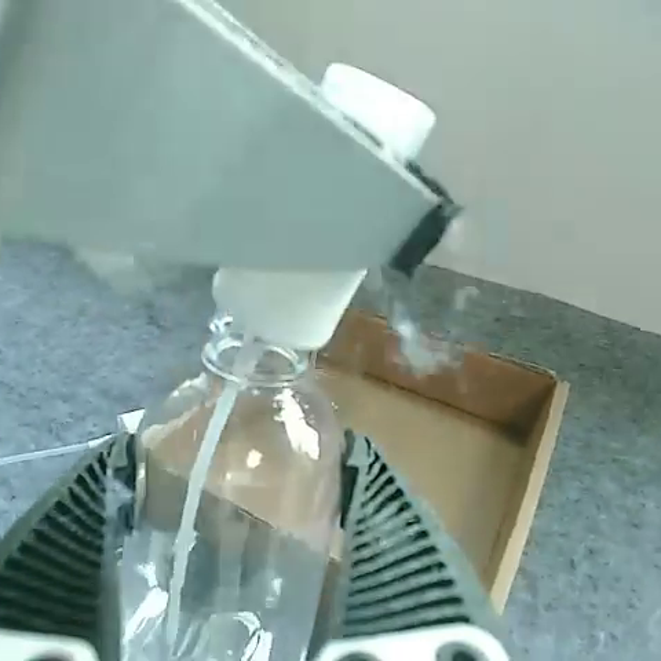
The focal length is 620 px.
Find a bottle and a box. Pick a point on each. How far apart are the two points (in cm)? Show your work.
Bottle: at (245, 599), depth ~ 11.9 cm
Box: at (468, 433), depth ~ 33.5 cm
Offset in the image plane ~ 11.6 cm
Depth offset = 33.5 - 11.9 = 21.6 cm
Distance = sqrt(offset in the image plane**2 + depth offset**2) = sqrt(11.6**2 + 21.6**2) = 24.5 cm
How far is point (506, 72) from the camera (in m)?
0.41
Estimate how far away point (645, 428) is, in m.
0.35
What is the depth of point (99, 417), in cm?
33.5
